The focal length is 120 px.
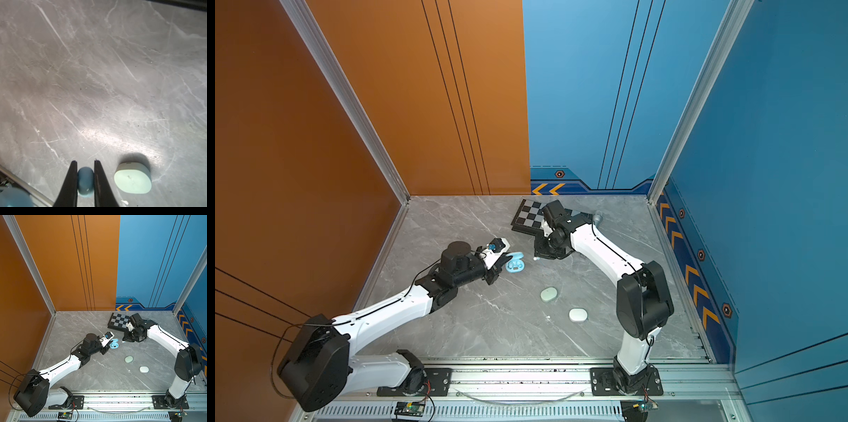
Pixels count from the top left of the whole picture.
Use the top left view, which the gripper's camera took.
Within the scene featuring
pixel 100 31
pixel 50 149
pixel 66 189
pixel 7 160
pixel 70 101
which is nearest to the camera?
pixel 66 189

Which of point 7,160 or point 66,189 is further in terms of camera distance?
point 7,160

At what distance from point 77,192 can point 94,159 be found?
0.616 ft

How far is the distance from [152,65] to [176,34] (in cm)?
4.5

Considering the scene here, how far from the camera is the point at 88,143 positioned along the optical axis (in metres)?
0.25

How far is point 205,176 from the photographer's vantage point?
7.62 inches

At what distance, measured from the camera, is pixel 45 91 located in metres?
0.26

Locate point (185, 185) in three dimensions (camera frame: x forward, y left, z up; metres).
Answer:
(0.204, -0.124, -0.118)

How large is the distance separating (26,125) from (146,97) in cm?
31.4

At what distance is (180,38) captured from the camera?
16.9 cm

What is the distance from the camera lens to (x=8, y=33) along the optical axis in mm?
261

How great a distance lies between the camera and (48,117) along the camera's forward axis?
27.0 centimetres

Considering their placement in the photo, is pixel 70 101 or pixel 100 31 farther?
pixel 70 101

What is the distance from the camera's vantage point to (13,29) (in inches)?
10.00

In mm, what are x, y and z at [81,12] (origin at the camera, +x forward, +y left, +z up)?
(198, 41, 152)

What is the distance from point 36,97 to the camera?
0.887ft

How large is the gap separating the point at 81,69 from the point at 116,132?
128mm
